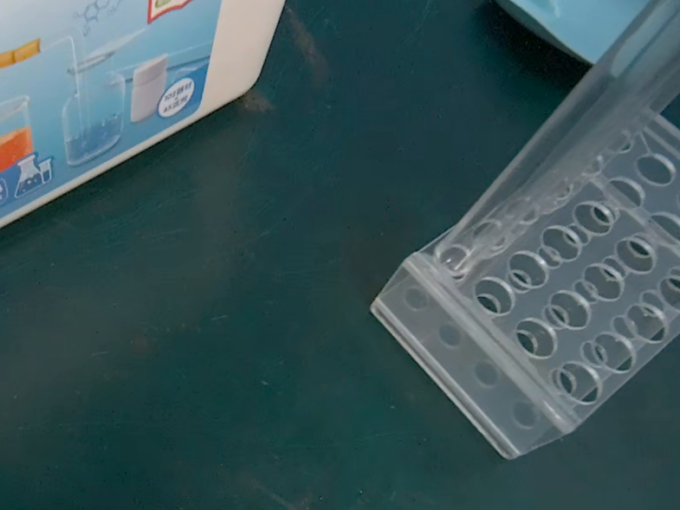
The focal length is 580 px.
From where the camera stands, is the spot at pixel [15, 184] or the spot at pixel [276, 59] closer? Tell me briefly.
Closer: the spot at pixel [15, 184]
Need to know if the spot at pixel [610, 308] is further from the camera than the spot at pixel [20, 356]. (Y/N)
Y.
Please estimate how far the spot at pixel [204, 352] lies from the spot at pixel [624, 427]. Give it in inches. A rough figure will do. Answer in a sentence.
It's about 6 inches.
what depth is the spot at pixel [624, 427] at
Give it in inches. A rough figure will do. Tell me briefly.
Around 10 inches.
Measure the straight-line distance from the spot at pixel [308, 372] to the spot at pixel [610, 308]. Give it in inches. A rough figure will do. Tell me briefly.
4 inches
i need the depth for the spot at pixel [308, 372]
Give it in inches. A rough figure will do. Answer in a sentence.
It's roughly 9 inches from the lens.
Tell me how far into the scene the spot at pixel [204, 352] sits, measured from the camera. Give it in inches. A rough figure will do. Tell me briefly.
Roughly 9 inches from the viewpoint.
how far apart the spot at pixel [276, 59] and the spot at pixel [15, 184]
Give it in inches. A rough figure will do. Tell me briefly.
Somewhere around 6 inches.
